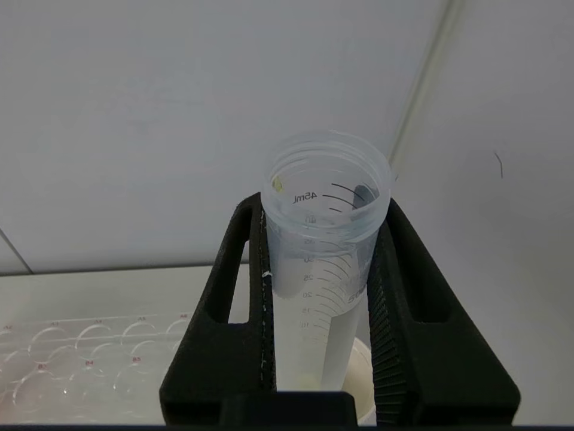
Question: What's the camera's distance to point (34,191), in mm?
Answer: Roughly 364 millimetres.

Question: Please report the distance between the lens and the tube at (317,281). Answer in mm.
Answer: The tube at (317,281) sits about 139 millimetres away.

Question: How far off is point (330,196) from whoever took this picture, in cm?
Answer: That's 16.8 centimetres.

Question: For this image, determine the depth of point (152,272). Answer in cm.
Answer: Roughly 45.7 centimetres.

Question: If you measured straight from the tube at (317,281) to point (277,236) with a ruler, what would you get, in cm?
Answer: Straight line: 2.2 centimetres.

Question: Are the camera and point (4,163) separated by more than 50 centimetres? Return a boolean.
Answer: false

